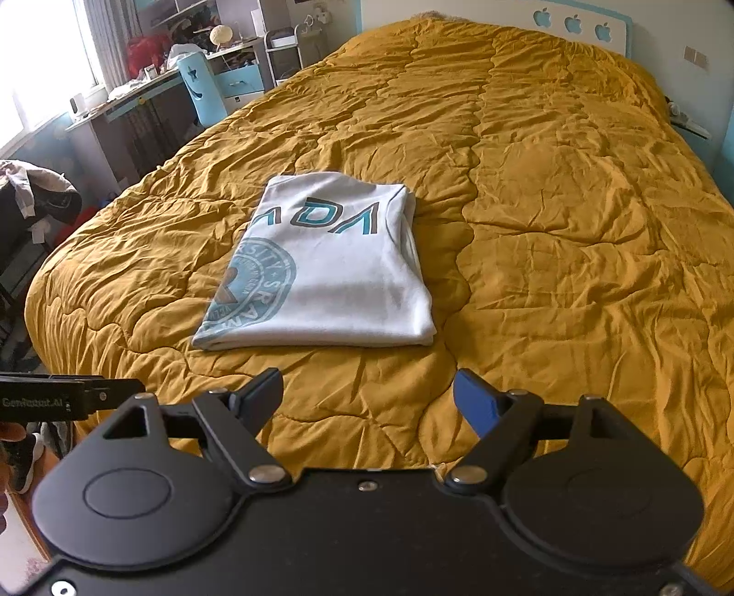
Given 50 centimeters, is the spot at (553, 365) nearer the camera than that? Yes
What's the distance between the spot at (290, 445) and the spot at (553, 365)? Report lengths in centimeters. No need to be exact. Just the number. 25
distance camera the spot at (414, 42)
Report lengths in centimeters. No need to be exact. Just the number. 117
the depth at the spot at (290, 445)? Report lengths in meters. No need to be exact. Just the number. 0.24
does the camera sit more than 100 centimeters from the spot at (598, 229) No
